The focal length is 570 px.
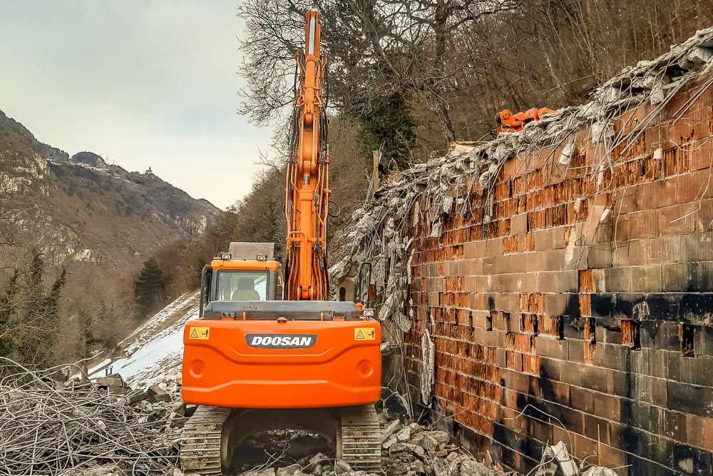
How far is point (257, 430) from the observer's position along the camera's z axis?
6188 mm

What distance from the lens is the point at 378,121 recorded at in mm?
15703

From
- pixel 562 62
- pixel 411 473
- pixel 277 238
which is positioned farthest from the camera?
pixel 277 238

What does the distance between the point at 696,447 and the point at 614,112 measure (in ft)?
7.10

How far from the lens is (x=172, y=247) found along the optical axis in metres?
59.9

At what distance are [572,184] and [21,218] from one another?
26287 mm

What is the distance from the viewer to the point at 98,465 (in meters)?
5.57

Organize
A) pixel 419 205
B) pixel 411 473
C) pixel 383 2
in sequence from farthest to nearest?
1. pixel 383 2
2. pixel 419 205
3. pixel 411 473

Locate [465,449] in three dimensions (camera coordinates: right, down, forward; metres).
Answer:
(1.14, 2.22, 6.00)

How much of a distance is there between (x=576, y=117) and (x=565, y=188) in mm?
542

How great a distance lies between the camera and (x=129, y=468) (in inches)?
223

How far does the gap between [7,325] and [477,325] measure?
54.0 feet

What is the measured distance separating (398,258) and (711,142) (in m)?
5.56

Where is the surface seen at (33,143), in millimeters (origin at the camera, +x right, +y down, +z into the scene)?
(-44311, -12995, 78250)

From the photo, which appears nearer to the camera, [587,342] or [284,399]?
[587,342]

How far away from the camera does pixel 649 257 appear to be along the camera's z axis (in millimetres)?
3547

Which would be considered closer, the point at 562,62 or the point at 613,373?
the point at 613,373

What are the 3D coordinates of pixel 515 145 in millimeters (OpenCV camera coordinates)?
(1477, -856, 5316)

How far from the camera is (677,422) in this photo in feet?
10.7

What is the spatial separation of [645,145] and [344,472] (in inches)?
147

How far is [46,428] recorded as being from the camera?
19.6 feet

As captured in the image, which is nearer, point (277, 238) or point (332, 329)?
point (332, 329)

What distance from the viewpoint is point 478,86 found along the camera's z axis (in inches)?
567
